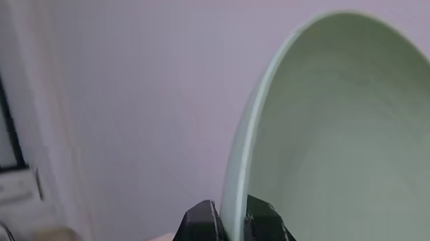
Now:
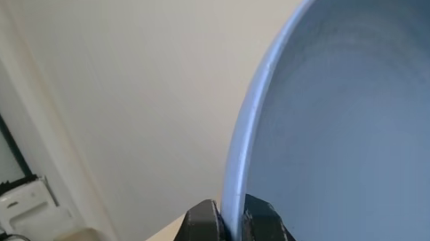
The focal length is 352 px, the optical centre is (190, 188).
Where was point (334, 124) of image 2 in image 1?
hidden
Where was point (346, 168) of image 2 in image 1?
out of view
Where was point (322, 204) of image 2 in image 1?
out of view
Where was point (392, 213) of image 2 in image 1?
out of view
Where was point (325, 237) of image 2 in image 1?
out of view
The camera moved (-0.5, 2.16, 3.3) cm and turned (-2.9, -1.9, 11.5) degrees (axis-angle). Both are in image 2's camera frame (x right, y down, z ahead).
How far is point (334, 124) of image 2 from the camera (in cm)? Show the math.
Same point in image 1: hidden, so can't triangulate
Depth by eye ≈ 13.6 cm
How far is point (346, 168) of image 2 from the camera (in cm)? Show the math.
Same point in image 1: out of view, so can't triangulate
Depth by eye ≈ 14.1 cm
